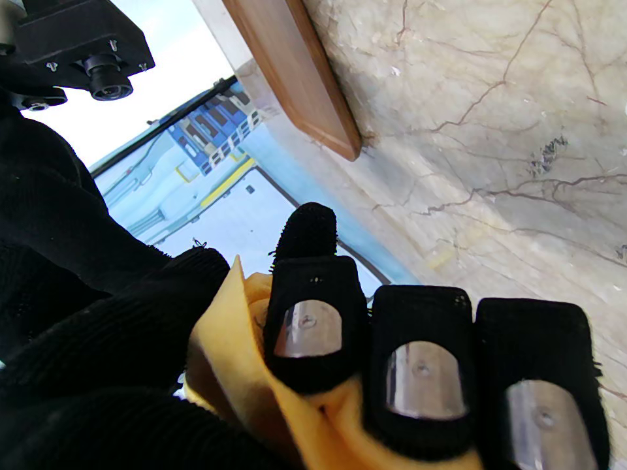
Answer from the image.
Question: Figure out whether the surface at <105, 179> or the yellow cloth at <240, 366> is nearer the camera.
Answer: The yellow cloth at <240, 366>

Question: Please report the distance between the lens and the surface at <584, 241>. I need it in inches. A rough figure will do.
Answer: 7 in

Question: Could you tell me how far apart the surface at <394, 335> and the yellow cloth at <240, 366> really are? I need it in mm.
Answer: 30 mm

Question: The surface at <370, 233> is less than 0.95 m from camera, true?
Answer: Yes

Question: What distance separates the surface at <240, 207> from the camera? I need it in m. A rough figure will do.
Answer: 0.85 m

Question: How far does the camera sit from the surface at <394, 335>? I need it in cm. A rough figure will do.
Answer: 7 cm

